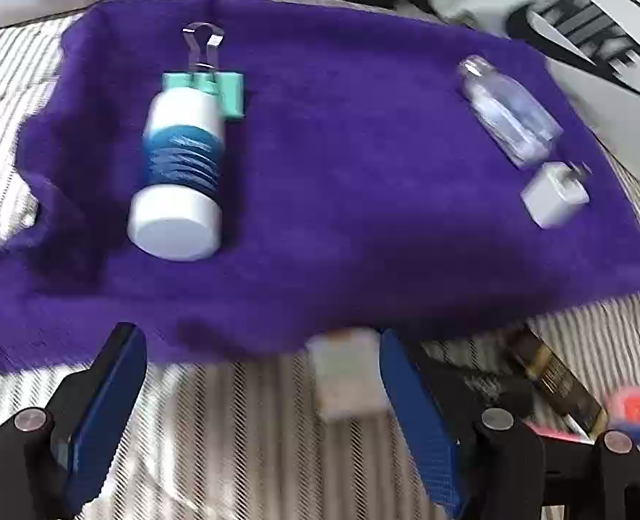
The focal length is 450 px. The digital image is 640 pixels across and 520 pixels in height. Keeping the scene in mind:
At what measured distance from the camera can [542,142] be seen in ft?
0.838

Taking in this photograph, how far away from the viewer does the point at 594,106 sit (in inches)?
12.02

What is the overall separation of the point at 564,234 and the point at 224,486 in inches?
9.40

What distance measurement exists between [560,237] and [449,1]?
9.11 inches

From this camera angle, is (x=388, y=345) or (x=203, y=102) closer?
(x=388, y=345)

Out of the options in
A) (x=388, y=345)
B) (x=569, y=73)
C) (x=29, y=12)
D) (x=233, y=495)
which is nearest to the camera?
(x=388, y=345)

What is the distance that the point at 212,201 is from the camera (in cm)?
17.7

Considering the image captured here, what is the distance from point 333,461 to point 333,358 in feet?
0.146

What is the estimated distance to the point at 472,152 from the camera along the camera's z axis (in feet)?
0.880

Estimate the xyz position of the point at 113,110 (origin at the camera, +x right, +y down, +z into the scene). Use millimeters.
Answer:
(-111, -80, 211)

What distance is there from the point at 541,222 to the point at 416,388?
20.3cm

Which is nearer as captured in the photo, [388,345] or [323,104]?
[388,345]

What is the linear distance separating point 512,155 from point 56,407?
0.284 meters

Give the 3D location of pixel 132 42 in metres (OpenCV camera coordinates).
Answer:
(-0.111, -0.131, 0.227)

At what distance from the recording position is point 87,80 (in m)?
0.192

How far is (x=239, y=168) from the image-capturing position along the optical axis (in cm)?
21.8

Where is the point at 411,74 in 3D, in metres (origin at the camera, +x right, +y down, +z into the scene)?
(0.068, -0.129, 0.292)

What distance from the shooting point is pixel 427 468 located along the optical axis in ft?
0.267

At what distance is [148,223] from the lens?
16.1 centimetres

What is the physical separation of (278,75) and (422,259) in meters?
0.144

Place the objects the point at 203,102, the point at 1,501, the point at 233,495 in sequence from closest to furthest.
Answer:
the point at 1,501, the point at 233,495, the point at 203,102

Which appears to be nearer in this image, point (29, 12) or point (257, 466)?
point (257, 466)

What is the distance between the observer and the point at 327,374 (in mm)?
165
